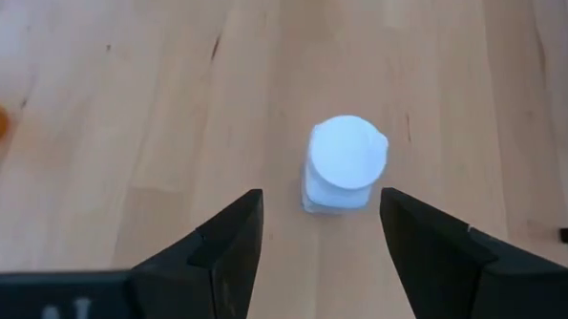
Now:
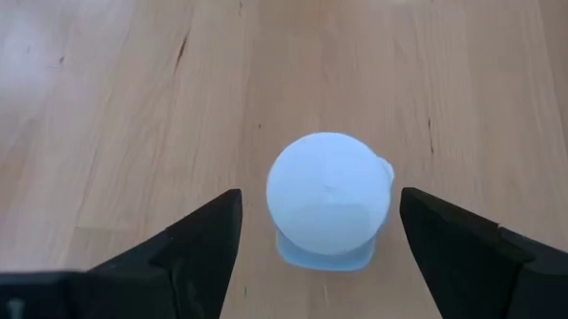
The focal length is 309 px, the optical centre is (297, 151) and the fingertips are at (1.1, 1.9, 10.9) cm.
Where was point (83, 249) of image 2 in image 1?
[137, 206]
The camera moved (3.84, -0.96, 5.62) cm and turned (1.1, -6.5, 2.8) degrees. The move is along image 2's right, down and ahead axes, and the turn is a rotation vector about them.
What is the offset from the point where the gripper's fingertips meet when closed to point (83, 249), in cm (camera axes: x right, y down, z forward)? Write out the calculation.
Match in image 1: (137, 206)
Lens distortion: small
Corrected for the turn = (137, 206) rotated by (-1.1, 6.5, -2.8) degrees = (181, 216)
Disparity in x = 181 - 83 = 98 px
Pixels from centre = 181 - 297 = -116 px
Depth = (focal length * move right - pixels from centre * move ahead) / disparity = (309 * 3.84 - (-116) * 5.62) / 98 = (1186.56 - (-651.92)) / 98 = 1838.48 / 98 = 18.8 cm
Right of the camera ≈ -13.2 cm
Down from the camera ≈ 6.1 cm
From the fingertips = (right, down, depth) - fingertips = (-13.2, 6.1, 18.8) - (1.1, 1.9, 10.9) = (-14.3, 4.2, 7.9) cm
Between the fingers? no
